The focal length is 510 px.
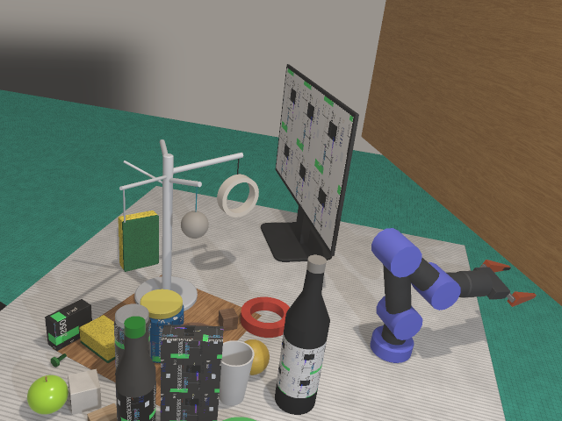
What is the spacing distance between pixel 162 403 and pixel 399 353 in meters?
0.49

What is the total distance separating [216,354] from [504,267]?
2.372 ft

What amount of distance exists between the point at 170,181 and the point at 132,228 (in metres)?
0.14

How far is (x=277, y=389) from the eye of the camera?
0.92 metres

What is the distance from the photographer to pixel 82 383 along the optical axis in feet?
2.81

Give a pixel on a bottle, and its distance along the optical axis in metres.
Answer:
[135,375], 0.743 metres

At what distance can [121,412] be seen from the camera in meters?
0.77

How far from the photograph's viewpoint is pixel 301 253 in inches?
55.54

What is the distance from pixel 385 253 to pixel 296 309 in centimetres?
22.0

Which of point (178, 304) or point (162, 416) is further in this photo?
point (178, 304)

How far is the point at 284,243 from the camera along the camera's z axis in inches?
57.09

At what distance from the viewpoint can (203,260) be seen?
1337 mm

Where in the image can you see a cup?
(234,374)

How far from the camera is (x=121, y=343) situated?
882mm

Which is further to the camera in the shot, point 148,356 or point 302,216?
point 302,216

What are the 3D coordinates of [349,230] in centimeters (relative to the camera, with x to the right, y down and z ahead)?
(21.7, 6.2, 159.4)

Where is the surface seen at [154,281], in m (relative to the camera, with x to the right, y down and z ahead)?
(-0.299, 0.170, 1.201)

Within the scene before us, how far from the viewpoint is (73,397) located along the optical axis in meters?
0.84

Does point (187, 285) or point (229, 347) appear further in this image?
point (187, 285)

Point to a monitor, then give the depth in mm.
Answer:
[312,168], 1315 mm
